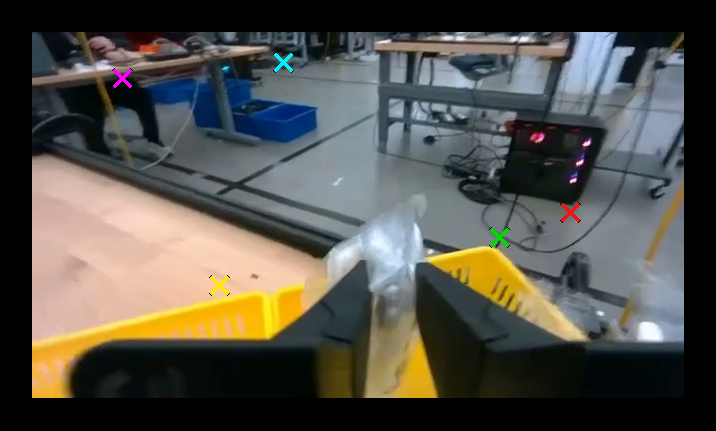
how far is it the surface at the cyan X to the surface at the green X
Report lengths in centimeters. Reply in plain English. Looks like 527 cm.
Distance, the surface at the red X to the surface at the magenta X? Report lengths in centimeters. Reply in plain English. That's roughly 296 cm.
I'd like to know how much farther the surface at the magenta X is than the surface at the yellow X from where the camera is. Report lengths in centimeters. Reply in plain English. It's 187 cm farther away.
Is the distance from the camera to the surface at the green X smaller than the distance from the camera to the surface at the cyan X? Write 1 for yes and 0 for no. 1
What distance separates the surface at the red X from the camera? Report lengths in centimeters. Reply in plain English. That's 194 cm.
